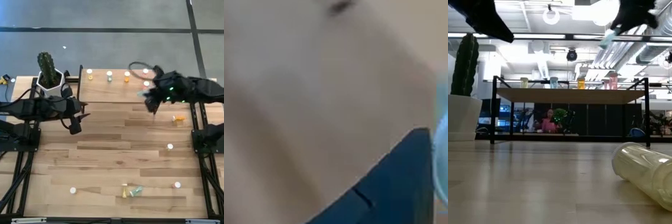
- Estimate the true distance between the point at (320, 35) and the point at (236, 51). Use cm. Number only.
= 9.3
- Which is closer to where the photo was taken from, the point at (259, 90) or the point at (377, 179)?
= point at (377, 179)
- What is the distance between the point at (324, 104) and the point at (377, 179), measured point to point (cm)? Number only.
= 38.7
